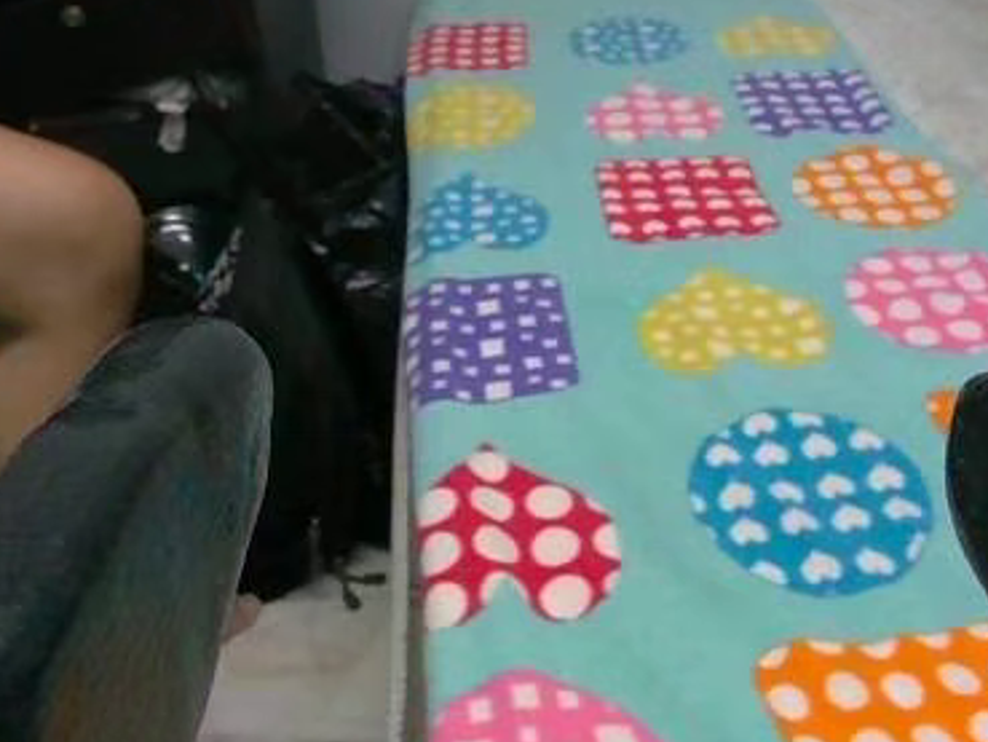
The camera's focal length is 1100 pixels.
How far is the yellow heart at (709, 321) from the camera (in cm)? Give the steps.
True span ≈ 12.4 cm
Edge pixels: (641, 321), (826, 321)
Span in pixels = 826 - 641 = 185 px
Distance from the camera = focal length × true span / span in pixels = 1100 × 12.4 / 185 = 73.7 cm
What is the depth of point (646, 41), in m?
1.16
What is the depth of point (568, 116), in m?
1.00
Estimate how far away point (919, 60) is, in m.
1.13
